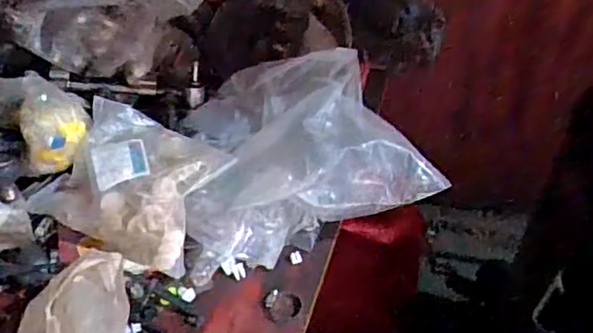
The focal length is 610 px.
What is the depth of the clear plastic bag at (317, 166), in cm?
65.8
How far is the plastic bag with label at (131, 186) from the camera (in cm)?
63.8
